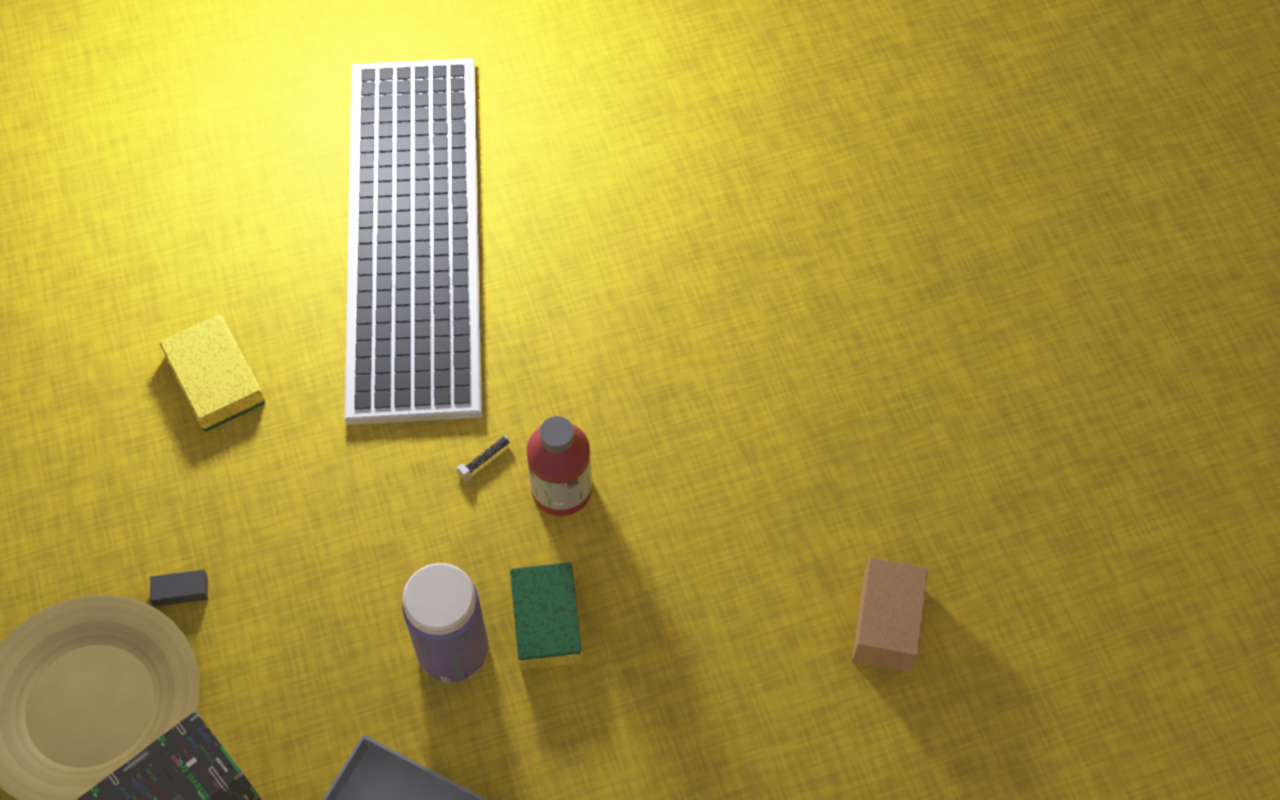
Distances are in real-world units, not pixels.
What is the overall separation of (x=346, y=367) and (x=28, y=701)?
419 mm

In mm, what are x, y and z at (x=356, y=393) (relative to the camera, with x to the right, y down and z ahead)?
(-272, -6, 1635)

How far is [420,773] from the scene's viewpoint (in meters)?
1.465

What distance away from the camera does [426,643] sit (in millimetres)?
1429

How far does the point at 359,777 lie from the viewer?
4.820ft

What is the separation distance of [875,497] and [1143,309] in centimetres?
34.9

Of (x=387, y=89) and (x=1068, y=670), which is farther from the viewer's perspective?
(x=387, y=89)

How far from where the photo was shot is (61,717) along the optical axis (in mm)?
1494

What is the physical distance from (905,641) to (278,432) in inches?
24.51

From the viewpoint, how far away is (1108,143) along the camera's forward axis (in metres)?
1.801

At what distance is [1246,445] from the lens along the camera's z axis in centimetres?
162.8

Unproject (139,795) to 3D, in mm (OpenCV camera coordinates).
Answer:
(-369, 291, 1257)

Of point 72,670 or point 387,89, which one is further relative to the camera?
point 387,89

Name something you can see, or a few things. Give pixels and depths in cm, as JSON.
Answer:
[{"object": "jar", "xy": [445, 622], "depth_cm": 140.4}, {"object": "bottle", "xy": [559, 467], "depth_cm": 151.6}]

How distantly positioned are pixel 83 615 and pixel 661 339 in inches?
23.57

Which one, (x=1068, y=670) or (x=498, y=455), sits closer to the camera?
(x=1068, y=670)

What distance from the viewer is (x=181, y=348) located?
1.648 meters

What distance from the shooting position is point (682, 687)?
1512 mm
